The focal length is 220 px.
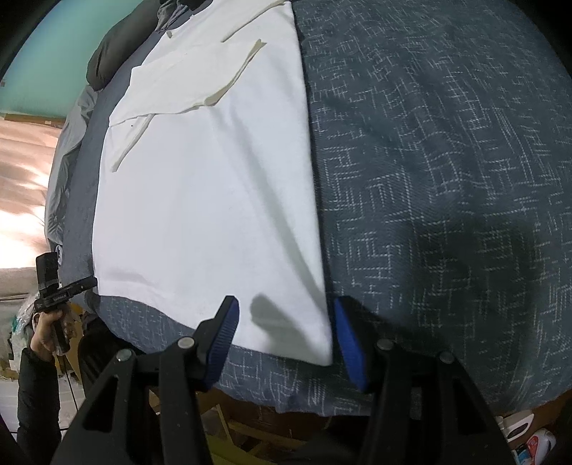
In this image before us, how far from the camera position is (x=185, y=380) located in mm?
56

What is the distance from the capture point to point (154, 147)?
0.235 metres

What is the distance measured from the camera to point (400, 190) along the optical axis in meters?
0.097

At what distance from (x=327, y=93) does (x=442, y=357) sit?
170 millimetres

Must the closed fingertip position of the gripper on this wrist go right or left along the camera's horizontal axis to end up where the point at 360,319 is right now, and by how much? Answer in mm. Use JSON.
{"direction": "right", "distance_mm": 32}

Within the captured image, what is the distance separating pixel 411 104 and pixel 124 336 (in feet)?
1.357

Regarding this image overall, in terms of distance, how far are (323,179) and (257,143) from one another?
2.41 inches

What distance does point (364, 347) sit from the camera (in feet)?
0.243

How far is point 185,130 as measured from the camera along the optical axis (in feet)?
0.664

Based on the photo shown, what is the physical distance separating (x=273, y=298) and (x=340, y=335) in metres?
0.047

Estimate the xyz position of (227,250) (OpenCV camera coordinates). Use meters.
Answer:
(-0.040, 0.004, 0.148)

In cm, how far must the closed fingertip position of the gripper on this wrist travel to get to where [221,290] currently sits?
4.9

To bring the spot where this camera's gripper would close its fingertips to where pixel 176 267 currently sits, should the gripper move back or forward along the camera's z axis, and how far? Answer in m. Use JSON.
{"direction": "forward", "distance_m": 0.048}

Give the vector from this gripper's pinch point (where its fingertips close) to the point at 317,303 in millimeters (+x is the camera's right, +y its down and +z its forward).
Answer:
(16, -6, -18)

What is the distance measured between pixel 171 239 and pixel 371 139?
18.1 centimetres

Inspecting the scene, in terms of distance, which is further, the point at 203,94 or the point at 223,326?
the point at 203,94

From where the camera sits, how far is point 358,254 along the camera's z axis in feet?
0.348

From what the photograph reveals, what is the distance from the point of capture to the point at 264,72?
0.517ft

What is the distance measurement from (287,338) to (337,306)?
0.038 meters

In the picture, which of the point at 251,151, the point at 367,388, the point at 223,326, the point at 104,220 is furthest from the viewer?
the point at 104,220

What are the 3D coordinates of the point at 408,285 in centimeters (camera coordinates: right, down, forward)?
(5.8, 1.9, 9.1)

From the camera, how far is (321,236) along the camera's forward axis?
11.8 centimetres

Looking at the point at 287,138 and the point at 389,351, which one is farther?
the point at 287,138

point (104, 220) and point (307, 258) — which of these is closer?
point (307, 258)

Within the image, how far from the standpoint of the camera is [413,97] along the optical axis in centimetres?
9.3

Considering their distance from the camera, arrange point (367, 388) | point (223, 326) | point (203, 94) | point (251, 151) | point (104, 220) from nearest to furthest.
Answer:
point (367, 388), point (223, 326), point (251, 151), point (203, 94), point (104, 220)

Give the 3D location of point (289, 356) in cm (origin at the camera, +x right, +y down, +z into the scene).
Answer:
(0.2, 6.5, 11.8)
